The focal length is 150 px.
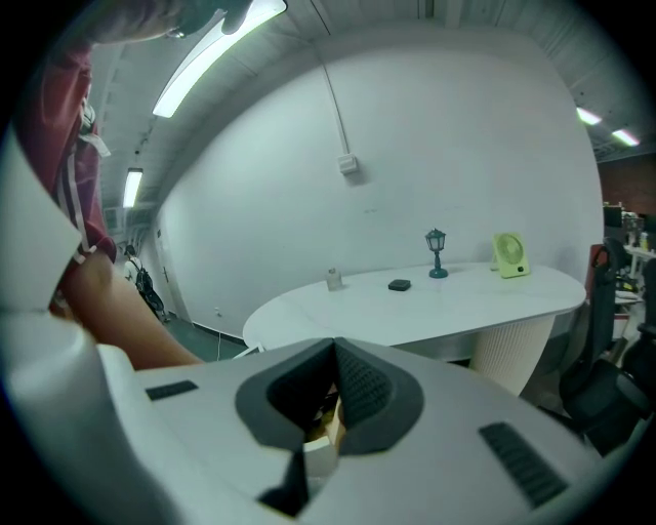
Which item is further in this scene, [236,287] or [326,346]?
[236,287]

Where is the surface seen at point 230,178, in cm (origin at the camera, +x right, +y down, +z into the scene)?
(-87.6, -68.8, 108.7)

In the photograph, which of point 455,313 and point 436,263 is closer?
point 455,313

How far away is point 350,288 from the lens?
0.671 metres

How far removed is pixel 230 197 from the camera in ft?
3.693

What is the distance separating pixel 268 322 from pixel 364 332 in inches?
12.96

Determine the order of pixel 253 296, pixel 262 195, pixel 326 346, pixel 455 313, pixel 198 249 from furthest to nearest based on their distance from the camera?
pixel 198 249
pixel 253 296
pixel 262 195
pixel 455 313
pixel 326 346

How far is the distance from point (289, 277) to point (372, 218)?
0.680 m

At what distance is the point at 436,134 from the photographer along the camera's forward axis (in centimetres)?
57.7

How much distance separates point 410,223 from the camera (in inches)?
29.05

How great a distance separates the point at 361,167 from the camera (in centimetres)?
75.3

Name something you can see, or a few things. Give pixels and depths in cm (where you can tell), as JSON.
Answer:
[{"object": "small bottle", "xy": [332, 279], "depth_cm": 66.9}, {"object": "green fan", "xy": [508, 254]}, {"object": "small lamp", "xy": [436, 248], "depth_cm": 55.2}]

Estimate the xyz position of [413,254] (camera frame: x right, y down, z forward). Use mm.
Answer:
(429, -25, 767)

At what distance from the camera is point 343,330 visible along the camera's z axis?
1.238ft

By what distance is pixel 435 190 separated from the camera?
0.656 meters

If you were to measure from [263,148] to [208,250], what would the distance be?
1.192 meters

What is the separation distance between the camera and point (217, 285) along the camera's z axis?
144.9 centimetres

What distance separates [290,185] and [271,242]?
421 millimetres
